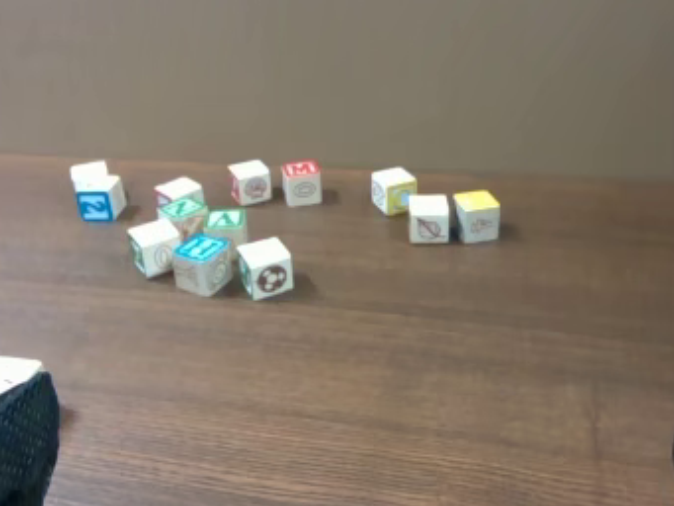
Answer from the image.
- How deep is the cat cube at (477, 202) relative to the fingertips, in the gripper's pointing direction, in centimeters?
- 38.4 centimeters.
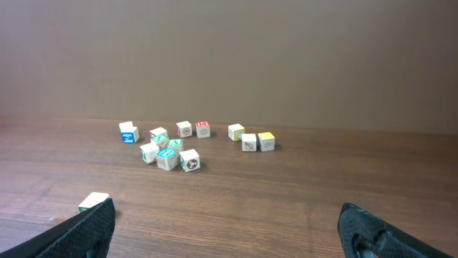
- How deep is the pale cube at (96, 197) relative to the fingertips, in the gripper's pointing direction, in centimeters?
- 19.5 centimeters.
